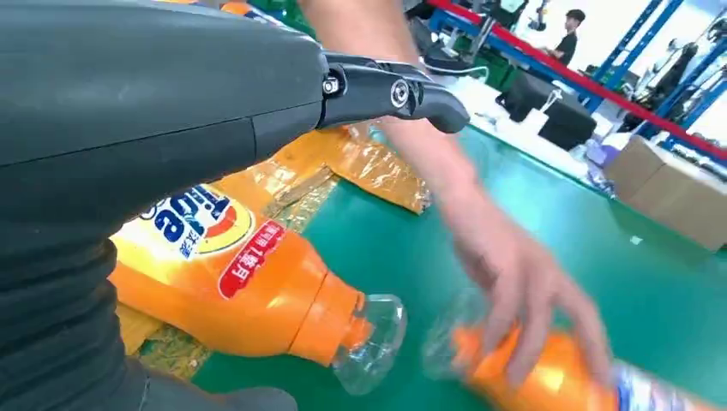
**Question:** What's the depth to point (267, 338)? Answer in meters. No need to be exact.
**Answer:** 0.19 m

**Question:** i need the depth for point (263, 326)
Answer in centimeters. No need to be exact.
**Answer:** 18 cm

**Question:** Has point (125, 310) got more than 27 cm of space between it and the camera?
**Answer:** no

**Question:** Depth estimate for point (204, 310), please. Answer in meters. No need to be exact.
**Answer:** 0.18 m

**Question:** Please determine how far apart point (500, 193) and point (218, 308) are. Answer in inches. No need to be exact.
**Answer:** 18 in

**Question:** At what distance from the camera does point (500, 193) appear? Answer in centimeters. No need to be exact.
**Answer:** 54 cm

